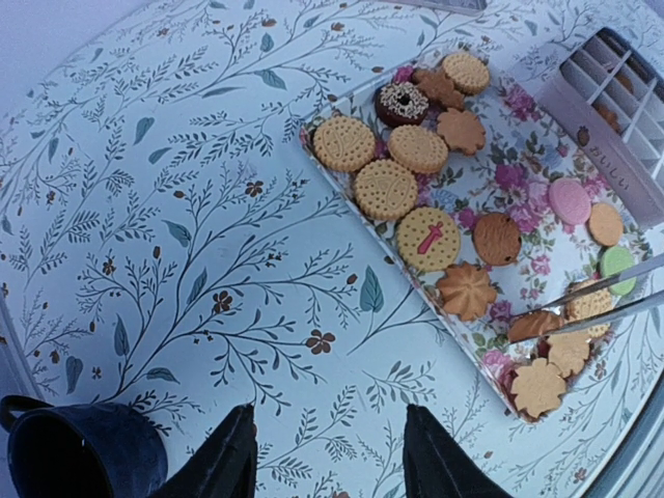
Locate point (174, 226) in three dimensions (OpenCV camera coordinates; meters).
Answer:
(-0.122, -0.014, 0.262)

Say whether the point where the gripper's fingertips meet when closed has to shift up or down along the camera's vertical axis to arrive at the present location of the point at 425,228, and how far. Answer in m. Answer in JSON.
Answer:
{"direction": "up", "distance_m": 0.063}

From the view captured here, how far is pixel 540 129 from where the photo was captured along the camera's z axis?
0.283 meters

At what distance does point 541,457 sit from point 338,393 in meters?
0.173

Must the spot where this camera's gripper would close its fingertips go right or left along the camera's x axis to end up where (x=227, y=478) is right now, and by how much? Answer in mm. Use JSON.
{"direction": "left", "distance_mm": 23}

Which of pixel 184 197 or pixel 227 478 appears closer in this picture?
pixel 227 478

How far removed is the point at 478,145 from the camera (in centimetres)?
26.3

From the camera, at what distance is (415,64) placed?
0.289 m

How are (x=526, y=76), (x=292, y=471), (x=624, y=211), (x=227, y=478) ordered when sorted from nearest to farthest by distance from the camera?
(x=227, y=478)
(x=292, y=471)
(x=624, y=211)
(x=526, y=76)

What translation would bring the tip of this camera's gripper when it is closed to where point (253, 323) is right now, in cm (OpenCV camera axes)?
(-5.3, 0.4, 14.8)

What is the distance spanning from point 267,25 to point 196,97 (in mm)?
115

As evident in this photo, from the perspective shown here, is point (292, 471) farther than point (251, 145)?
No

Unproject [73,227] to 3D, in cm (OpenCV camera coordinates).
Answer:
(-23.1, -1.5, 26.3)

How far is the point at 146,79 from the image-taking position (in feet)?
1.008

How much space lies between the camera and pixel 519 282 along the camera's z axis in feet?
0.800

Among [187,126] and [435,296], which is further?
[187,126]

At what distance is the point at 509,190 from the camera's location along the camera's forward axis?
26.5cm

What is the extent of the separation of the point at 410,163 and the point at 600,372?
240mm

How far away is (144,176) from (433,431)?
0.954ft

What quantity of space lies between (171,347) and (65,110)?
295mm

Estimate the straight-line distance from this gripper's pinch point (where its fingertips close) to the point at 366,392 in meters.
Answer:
0.145

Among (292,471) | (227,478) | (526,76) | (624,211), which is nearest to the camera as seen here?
(227,478)

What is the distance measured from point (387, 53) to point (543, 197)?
0.200 m

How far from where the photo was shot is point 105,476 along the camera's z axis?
135mm

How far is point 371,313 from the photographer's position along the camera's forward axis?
0.798ft

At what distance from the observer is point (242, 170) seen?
10.80 inches

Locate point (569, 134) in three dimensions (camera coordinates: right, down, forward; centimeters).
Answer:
(22.7, -10.4, 27.0)
